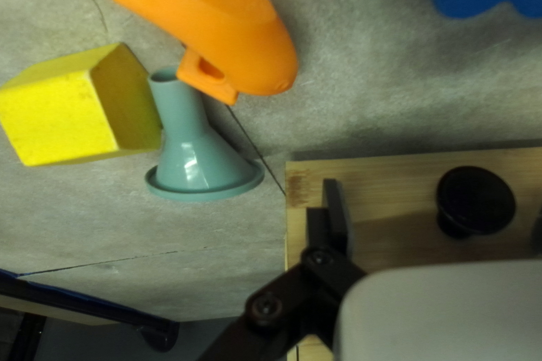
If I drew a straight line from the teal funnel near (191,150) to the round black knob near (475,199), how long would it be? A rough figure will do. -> 121 millimeters
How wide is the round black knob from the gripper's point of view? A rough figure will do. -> 34 millimeters
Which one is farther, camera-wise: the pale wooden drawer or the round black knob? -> the pale wooden drawer
